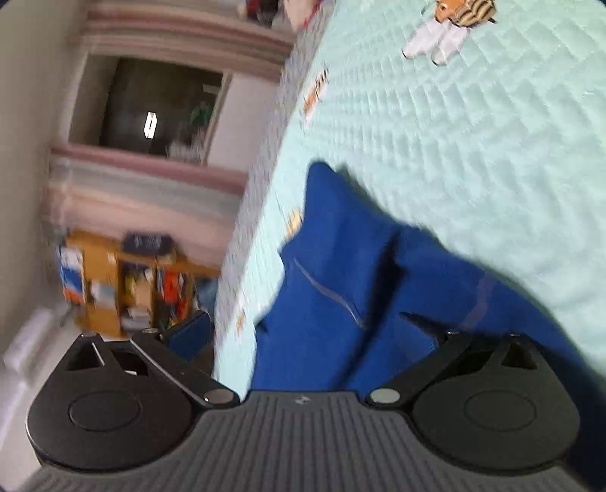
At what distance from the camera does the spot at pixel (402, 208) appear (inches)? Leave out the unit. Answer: 6.6
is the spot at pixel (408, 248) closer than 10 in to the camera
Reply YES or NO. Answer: YES
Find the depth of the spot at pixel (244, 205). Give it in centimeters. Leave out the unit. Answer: 129.1
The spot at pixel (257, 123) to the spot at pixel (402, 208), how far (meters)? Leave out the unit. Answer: 2.242
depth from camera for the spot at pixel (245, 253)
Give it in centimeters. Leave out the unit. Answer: 91.7
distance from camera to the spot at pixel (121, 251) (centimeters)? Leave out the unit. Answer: 195.5
